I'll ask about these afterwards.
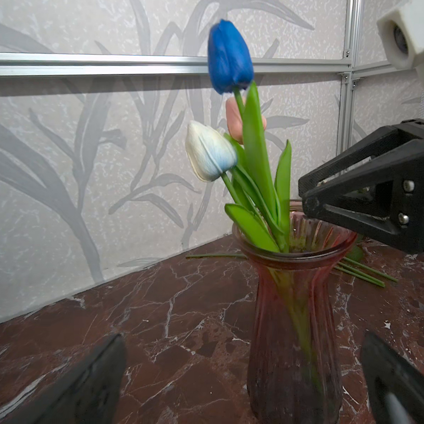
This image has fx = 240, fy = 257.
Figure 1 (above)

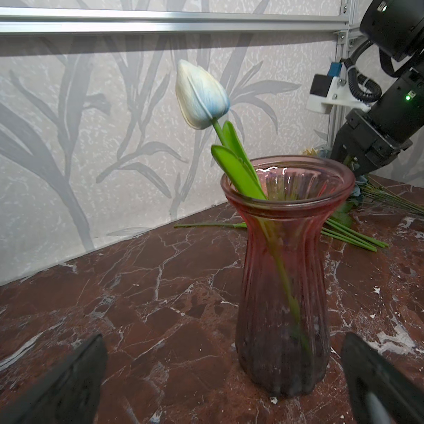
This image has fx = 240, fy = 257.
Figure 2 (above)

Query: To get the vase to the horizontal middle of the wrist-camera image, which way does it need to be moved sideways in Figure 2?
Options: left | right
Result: left
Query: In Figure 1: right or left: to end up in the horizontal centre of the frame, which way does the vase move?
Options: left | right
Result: left
